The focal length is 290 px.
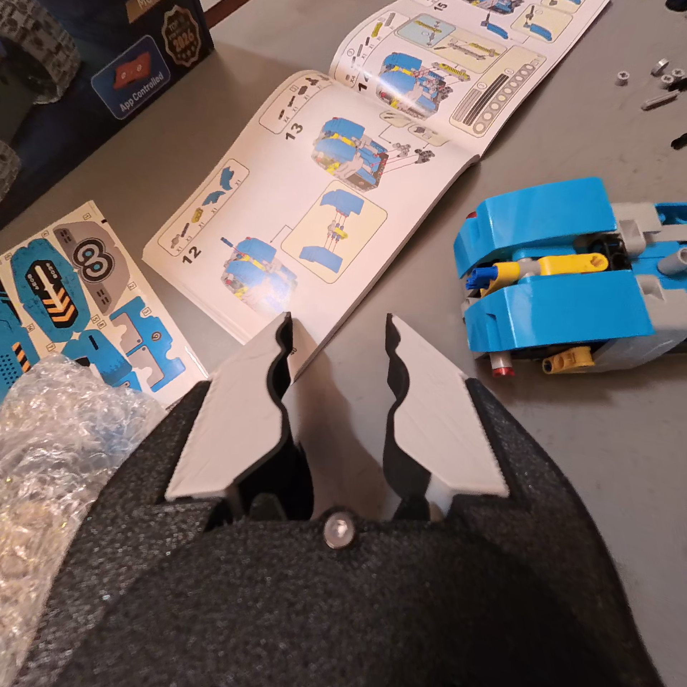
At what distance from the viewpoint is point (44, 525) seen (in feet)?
0.32

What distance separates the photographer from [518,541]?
5.4 cm

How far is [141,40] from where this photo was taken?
0.19 meters

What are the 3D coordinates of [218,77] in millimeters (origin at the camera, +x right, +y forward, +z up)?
(-95, 219, 202)

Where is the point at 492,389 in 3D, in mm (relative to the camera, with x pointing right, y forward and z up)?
(76, 146, -23)

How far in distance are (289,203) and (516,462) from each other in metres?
0.17

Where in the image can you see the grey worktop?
[601,458]

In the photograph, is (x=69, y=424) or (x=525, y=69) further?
(x=525, y=69)

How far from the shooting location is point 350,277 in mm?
160

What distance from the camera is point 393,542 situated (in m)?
0.05

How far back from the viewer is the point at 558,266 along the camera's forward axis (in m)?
0.11

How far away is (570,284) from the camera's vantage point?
4.00 inches

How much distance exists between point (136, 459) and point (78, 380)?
0.10m

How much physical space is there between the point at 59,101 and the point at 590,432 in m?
0.35

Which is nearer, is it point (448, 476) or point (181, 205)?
point (448, 476)

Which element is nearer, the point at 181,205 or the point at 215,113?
the point at 181,205

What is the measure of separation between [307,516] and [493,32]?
13.32 inches

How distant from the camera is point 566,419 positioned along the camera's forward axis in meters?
0.14
